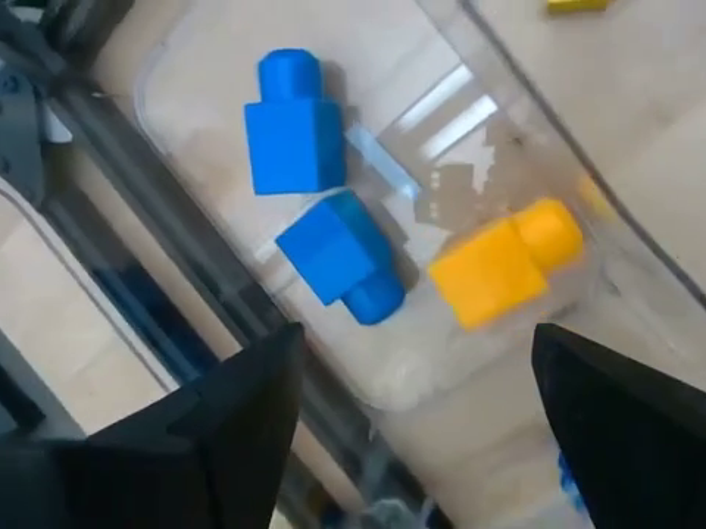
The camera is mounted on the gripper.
If I exchange the positions of the small blue block at pixel <336, 247> and the small yellow block at pixel <486, 274>, which way does the small blue block at pixel <336, 247> travel in this photo, left or right? -> Right
To get the small yellow block at pixel <486, 274> more centred, should the arm rotate the camera a bit right? -> Yes
